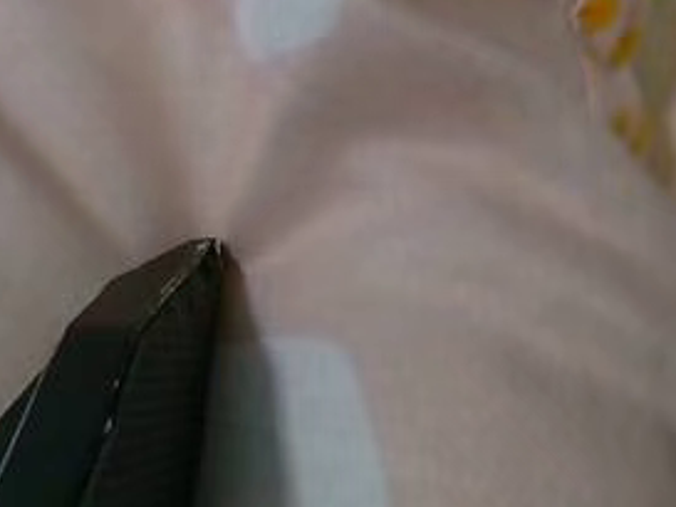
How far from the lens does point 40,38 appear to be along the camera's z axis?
0.112 meters

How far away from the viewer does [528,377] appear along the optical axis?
3.77 inches

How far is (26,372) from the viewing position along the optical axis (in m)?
0.099

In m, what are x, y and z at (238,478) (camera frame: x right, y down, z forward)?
(-0.009, 0.022, 0.101)

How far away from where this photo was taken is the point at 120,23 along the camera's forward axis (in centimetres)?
11.5

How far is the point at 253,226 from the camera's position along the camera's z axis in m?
0.111

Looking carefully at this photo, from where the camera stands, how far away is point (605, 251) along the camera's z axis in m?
0.104

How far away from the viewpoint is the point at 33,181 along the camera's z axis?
0.348 feet

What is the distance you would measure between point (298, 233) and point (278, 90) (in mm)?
16

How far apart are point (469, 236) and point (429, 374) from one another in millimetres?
16

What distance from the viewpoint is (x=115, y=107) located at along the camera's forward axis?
112 millimetres

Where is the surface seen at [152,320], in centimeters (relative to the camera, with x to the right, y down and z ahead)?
(-1.7, 0.6, 9.3)

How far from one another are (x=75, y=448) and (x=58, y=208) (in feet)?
0.113

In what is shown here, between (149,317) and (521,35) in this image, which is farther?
(521,35)

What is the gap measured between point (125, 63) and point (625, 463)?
0.225 ft

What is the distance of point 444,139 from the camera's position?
0.356ft

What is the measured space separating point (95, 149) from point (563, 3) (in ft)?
0.213

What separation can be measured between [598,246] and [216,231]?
0.042 m

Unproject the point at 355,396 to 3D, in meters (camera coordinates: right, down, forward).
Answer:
(0.002, 0.014, 0.098)
